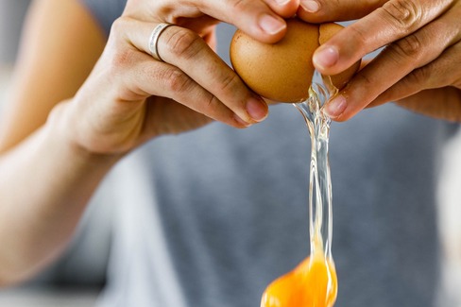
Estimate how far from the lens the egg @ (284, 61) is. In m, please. around 0.563 m
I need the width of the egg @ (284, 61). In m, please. around 0.036 m
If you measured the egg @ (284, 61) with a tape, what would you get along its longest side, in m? around 0.055 m
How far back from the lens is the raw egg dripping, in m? around 0.606 m
